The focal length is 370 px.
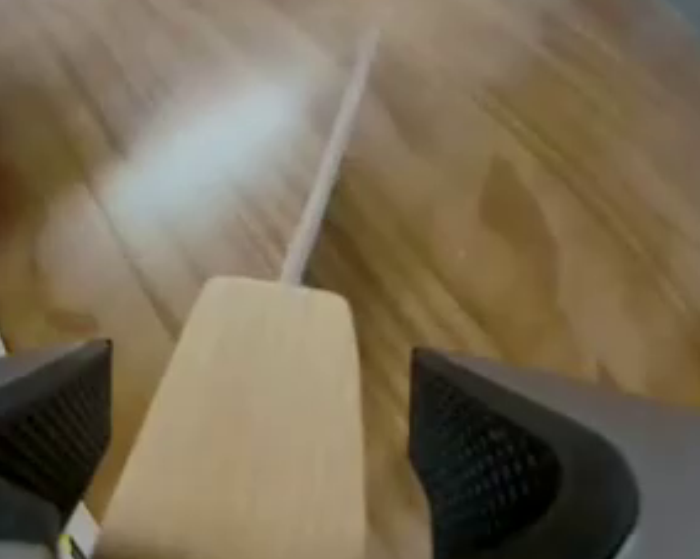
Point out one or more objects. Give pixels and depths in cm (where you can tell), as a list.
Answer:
- table (496,92): 21.1 cm
- card stand (235,387)

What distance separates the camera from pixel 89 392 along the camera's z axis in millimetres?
74

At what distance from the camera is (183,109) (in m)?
0.17

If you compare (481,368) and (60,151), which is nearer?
(481,368)

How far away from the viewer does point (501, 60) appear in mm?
218

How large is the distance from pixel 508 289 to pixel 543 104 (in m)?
0.12

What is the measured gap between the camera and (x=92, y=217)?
0.16 metres

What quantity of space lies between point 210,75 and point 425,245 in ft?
0.50

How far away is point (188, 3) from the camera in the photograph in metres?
0.19

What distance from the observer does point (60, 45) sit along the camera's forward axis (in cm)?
16.7

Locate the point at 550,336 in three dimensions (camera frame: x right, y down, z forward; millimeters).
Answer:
(99, 31, 187)

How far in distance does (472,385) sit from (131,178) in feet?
0.57

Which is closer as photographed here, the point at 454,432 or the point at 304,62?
the point at 454,432

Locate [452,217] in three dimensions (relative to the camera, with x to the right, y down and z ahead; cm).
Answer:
(5.2, -2.9, 18.9)

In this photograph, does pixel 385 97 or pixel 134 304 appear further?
pixel 385 97

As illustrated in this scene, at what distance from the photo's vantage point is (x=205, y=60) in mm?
183

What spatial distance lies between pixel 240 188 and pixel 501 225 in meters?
0.14

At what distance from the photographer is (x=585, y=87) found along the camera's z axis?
8.91 inches
